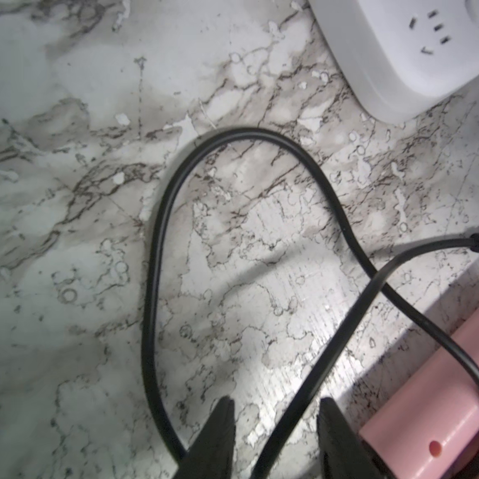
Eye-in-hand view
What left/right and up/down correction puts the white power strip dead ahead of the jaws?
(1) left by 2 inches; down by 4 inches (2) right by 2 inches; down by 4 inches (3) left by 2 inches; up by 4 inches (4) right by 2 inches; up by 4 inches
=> 4
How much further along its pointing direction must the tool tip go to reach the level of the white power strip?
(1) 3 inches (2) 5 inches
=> 1
